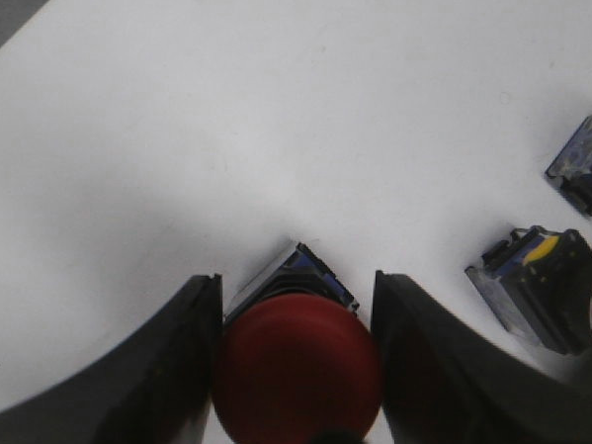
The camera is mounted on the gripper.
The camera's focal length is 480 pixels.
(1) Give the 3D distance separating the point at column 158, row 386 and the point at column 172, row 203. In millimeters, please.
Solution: approx. 109 mm
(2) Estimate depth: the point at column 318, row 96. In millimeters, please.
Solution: approx. 187 mm
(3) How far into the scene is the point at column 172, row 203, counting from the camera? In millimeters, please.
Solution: approx. 180 mm
